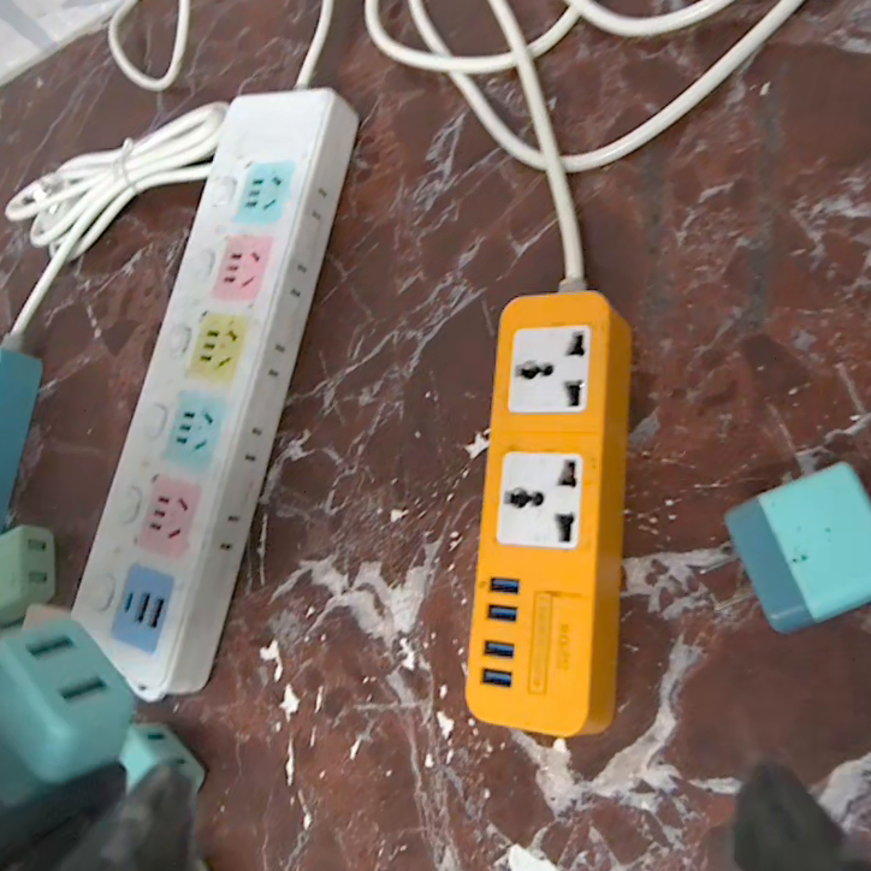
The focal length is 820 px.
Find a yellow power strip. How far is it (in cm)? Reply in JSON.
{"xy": [544, 628], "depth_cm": 30.3}
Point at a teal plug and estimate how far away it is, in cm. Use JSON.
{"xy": [810, 533], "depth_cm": 27.5}
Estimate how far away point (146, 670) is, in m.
0.387
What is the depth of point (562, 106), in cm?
40.9
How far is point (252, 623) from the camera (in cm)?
40.3
